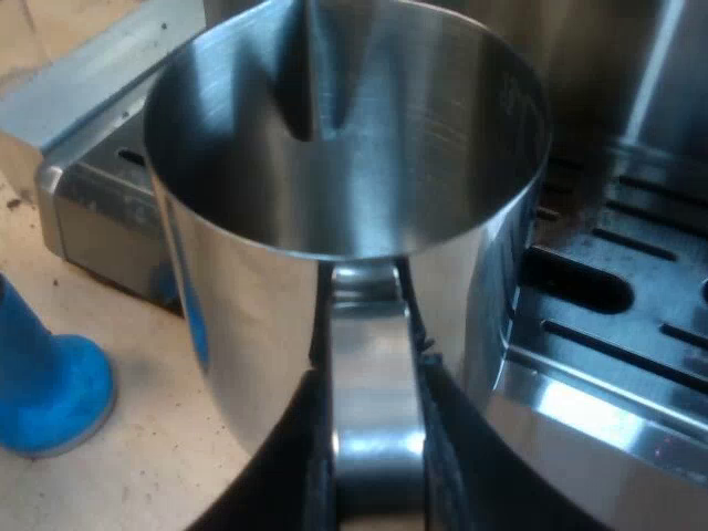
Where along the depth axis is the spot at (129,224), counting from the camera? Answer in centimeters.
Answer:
26.8 centimeters
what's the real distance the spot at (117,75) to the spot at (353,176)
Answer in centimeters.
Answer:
19.8 centimeters
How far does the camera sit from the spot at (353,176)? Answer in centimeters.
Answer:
19.7 centimeters
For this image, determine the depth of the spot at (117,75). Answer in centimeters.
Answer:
33.9 centimeters
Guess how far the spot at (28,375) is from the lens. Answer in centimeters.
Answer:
23.9 centimeters
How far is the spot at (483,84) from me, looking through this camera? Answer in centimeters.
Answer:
17.5 centimeters
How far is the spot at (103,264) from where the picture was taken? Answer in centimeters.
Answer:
29.1 centimeters
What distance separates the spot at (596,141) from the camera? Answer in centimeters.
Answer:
27.9 centimeters
